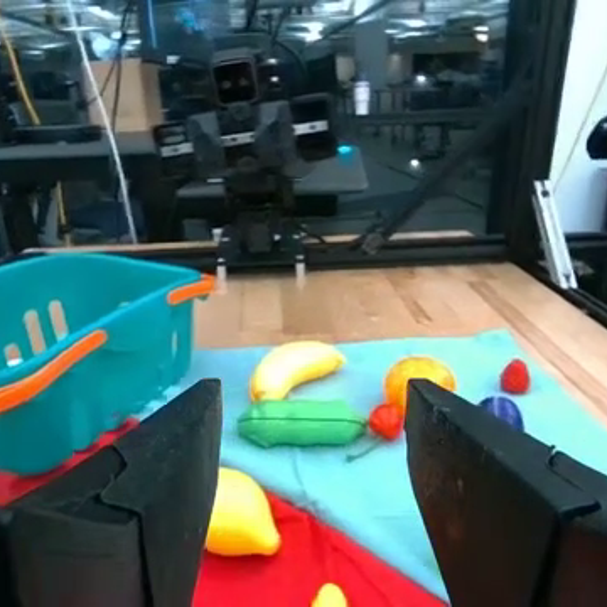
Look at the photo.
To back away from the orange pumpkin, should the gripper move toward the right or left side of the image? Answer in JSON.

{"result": "left"}

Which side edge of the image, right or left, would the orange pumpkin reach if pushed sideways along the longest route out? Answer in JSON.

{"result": "left"}

